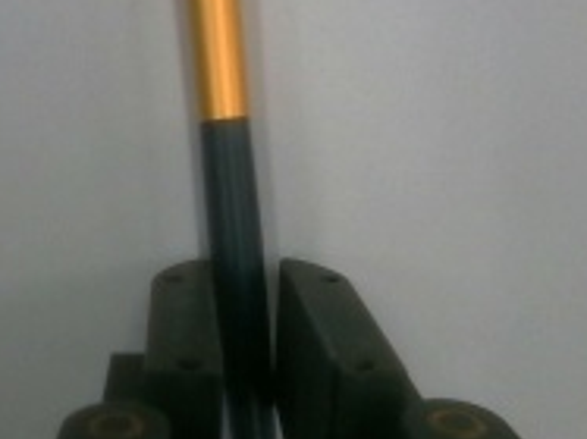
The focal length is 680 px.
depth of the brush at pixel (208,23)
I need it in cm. 10.2 centimeters
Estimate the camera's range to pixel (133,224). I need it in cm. 11.0 centimeters
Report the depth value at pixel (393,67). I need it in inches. 4.5 inches
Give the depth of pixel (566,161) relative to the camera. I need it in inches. 4.8 inches
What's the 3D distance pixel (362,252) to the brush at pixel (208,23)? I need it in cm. 4.5 centimeters
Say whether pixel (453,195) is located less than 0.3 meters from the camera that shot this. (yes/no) Yes
